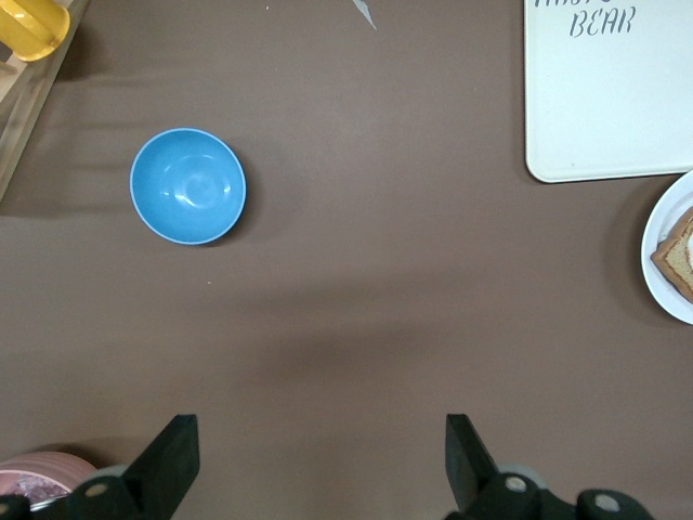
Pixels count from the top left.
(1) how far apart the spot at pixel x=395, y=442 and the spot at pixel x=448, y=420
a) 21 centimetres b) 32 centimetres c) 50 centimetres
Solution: c
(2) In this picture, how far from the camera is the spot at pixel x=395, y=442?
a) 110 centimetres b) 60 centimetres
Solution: b
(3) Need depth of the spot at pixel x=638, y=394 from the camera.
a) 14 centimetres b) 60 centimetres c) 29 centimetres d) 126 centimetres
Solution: b
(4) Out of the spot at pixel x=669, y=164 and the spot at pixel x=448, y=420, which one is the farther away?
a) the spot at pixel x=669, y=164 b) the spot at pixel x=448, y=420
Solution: a
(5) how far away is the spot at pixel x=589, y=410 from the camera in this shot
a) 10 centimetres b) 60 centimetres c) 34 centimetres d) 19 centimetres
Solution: b
